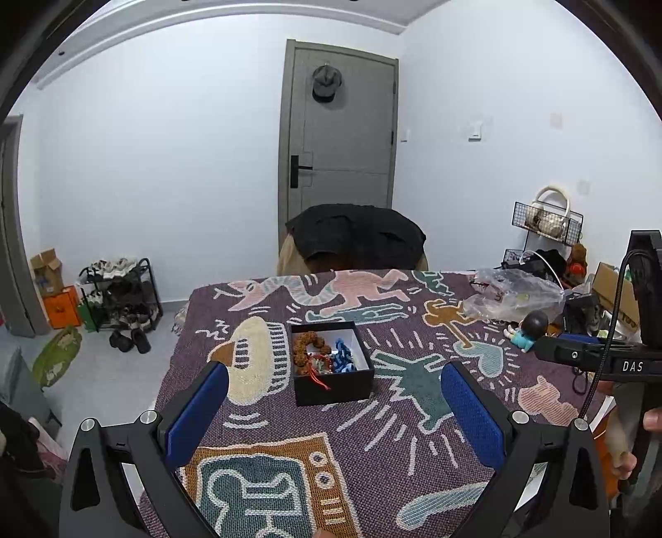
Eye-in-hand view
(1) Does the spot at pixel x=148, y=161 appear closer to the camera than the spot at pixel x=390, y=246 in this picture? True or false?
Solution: False
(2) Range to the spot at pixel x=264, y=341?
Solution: About 17.3 inches
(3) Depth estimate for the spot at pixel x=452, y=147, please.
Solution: About 46.4 inches
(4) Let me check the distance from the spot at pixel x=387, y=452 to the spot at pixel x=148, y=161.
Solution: About 78.0 inches
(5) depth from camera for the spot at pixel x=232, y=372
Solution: About 14.2 inches
